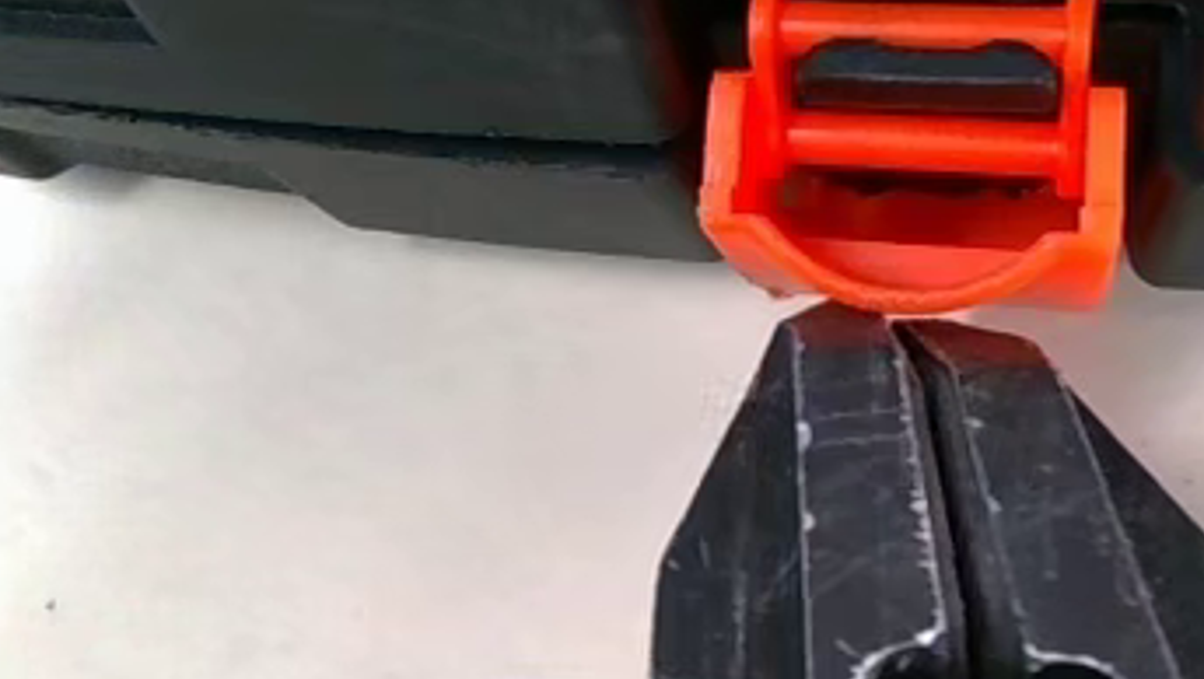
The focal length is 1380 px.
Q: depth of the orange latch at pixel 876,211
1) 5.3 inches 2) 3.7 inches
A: 2)
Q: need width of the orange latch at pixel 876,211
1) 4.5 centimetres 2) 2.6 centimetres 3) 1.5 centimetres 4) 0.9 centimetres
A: 2)
